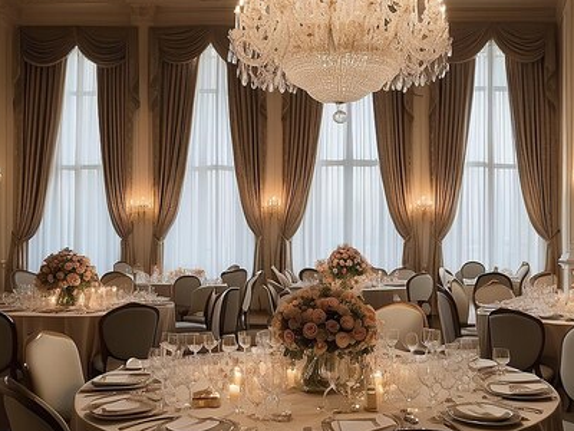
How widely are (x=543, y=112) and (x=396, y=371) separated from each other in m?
8.19

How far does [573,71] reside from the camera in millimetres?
9080

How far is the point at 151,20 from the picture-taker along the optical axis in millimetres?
11121

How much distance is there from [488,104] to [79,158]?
6.70 meters

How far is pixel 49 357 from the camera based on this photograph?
355 centimetres

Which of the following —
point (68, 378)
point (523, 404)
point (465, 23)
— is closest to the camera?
point (523, 404)

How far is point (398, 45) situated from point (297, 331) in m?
3.30

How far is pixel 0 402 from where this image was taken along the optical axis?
5274 mm

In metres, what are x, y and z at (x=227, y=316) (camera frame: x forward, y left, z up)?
(7.22, 0.62, -1.06)

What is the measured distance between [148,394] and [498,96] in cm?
901

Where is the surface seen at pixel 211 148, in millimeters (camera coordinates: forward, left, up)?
(11307, 1221, 1093)

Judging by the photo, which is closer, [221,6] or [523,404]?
[523,404]

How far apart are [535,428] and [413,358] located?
0.93 meters

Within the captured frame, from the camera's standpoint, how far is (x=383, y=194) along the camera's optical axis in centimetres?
1100

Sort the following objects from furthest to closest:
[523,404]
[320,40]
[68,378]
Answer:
[320,40] → [68,378] → [523,404]

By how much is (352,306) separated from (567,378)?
154cm

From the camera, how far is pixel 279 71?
20.0 ft

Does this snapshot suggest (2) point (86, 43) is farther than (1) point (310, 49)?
Yes

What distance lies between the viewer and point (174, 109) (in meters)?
11.1

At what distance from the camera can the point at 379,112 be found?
35.3 feet

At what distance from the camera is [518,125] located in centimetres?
1038

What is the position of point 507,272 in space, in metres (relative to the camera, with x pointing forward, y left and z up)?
(10.29, -3.41, -0.88)

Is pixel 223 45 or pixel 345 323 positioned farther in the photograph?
pixel 223 45
